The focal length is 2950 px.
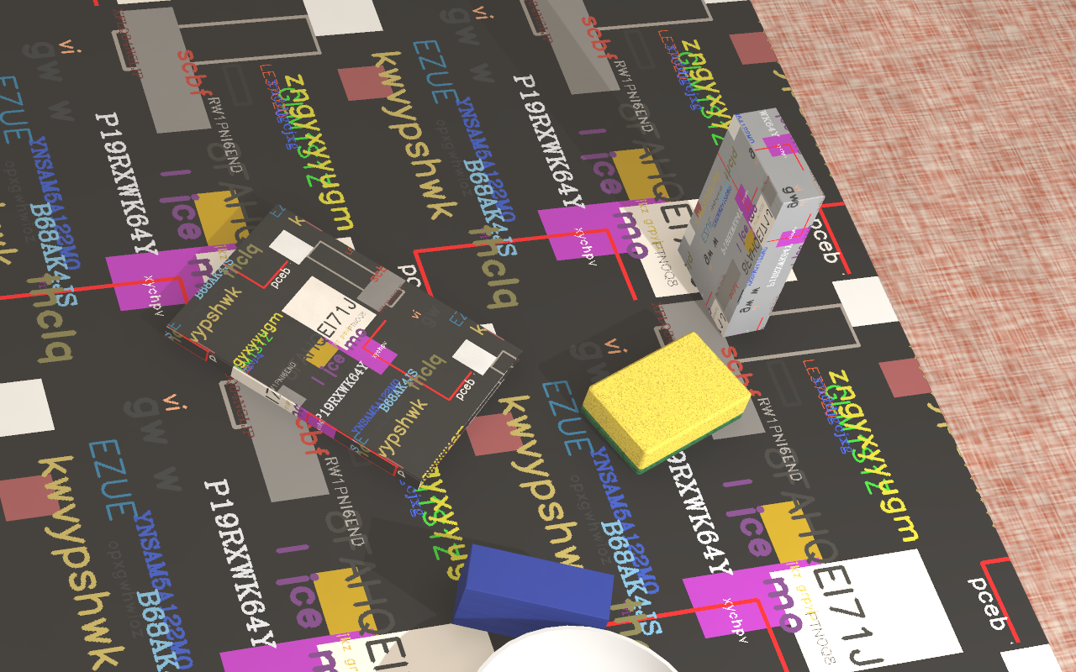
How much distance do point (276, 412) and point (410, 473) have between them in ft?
0.366

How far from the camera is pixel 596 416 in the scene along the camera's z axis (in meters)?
2.235

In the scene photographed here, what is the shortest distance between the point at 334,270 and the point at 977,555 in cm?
53.7

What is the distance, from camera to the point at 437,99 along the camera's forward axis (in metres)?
2.412

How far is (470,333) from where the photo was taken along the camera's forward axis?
225.6cm

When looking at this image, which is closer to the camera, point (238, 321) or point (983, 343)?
point (238, 321)

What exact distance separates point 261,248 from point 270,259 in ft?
0.042

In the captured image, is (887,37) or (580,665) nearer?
(580,665)

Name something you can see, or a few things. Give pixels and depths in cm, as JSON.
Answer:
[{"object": "block", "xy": [528, 594], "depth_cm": 207.9}, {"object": "sponge", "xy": [665, 402], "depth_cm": 223.4}]

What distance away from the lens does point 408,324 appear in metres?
2.248

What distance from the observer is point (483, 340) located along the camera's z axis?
7.398 ft

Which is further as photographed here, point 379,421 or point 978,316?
point 978,316

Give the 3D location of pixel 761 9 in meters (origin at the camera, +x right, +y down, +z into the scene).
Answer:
(0.263, -0.386, 3.486)

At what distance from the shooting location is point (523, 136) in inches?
94.83

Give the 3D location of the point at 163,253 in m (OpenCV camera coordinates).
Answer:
(-0.286, -0.063, 2.253)

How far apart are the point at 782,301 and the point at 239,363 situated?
17.84 inches

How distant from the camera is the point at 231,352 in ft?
7.201

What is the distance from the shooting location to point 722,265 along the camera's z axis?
230.4cm
